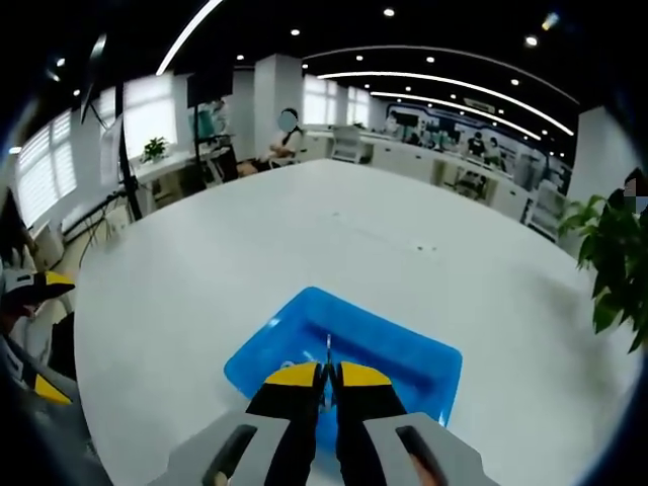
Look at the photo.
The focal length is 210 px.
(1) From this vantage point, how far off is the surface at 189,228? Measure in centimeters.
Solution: 41.7 centimeters
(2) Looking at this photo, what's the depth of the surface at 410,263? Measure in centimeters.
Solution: 34.3 centimeters
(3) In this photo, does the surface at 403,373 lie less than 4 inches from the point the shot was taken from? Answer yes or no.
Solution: no
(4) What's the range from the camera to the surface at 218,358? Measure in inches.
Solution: 7.5 inches
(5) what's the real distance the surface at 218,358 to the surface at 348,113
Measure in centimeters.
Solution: 647.9 centimeters
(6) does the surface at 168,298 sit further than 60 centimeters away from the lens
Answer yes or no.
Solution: no
